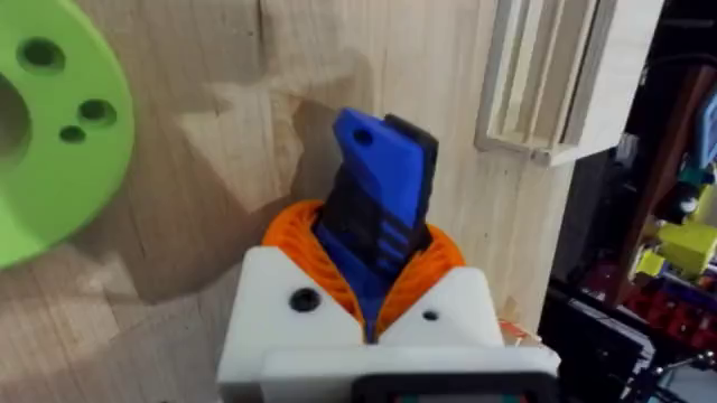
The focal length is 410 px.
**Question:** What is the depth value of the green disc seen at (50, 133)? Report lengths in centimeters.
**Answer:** about 11.4 cm

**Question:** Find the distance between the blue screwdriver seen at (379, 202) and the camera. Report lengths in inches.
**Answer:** about 6.6 in

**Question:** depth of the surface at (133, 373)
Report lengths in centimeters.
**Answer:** about 17.6 cm

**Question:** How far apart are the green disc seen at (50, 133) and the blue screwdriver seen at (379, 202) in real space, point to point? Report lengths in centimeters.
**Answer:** about 10.9 cm

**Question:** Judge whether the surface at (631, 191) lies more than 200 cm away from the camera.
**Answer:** yes

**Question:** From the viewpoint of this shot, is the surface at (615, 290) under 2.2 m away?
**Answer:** yes

